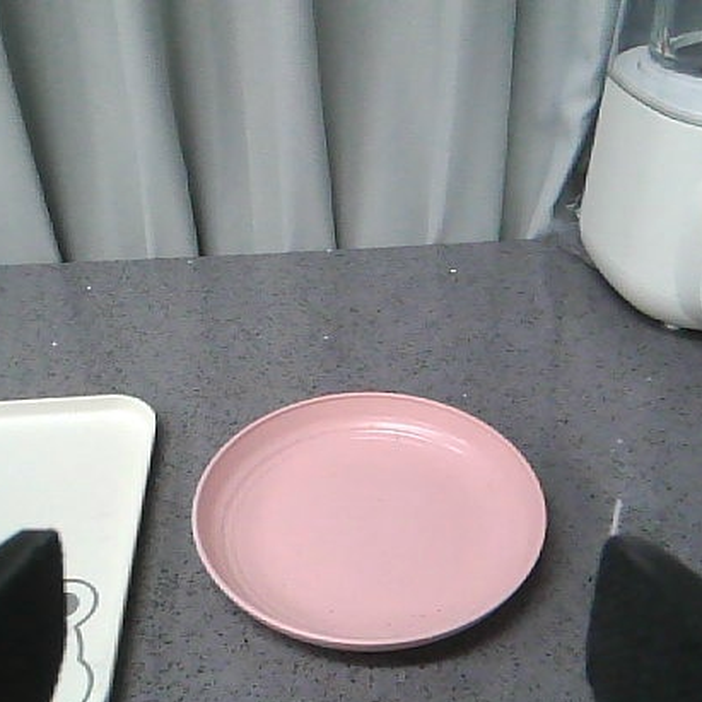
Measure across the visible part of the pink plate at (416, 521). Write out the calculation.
Physical span ≈ 19.6 cm
Endpoints: (193, 521), (545, 521)
Span in the image = 545 - 193 = 352 px
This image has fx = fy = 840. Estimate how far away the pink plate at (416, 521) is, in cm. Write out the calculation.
Depth = focal length * physical span / span in the image = 840 * 19.6 / 352 = 46.8 cm
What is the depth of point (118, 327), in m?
0.697
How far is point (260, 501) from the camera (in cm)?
51.2
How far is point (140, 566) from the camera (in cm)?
48.2
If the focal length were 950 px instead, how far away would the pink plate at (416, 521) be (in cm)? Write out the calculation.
Depth = focal length * physical span / span in the image = 950 * 19.6 / 352 = 52.9 cm
